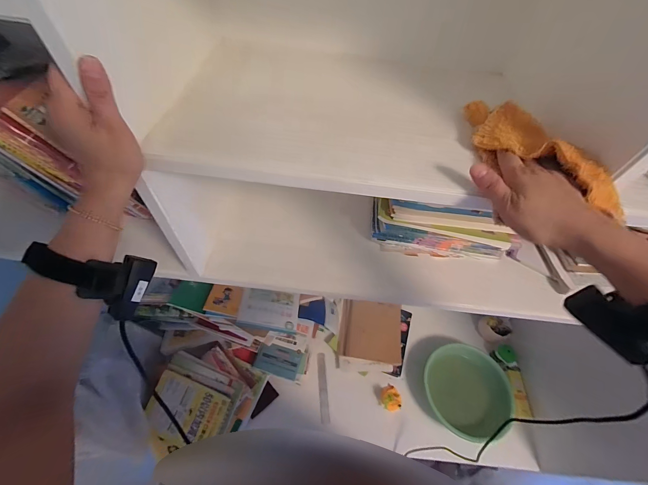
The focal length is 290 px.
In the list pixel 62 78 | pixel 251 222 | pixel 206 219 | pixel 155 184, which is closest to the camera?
pixel 62 78

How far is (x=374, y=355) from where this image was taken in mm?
1024

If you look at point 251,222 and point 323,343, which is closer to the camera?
point 251,222

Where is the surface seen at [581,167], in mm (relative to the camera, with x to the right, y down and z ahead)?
(240, -70, 269)

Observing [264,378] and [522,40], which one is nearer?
[522,40]

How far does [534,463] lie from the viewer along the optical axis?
0.883 meters

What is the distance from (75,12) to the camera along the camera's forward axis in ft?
0.714

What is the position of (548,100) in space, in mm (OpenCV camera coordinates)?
(273, -173, 350)

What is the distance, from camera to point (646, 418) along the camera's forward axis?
2.193 feet

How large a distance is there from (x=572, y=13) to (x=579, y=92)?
83 mm

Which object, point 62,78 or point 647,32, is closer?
point 62,78

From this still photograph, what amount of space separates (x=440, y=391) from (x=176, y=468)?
2.690ft

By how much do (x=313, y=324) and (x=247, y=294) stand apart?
0.278 m

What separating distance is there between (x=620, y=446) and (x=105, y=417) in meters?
1.308

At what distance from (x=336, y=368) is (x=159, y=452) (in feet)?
1.838

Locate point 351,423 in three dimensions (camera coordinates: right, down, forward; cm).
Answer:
(8.8, 59.0, 94.0)

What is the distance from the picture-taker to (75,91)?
0.239 m

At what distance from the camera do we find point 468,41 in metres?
0.386

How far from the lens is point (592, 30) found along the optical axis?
305mm

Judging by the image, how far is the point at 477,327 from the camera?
109.0 cm

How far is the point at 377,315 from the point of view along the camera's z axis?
1.075 meters

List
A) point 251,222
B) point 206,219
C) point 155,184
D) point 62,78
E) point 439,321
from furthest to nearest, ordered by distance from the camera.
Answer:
1. point 439,321
2. point 251,222
3. point 206,219
4. point 155,184
5. point 62,78

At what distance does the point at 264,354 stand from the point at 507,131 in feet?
2.911
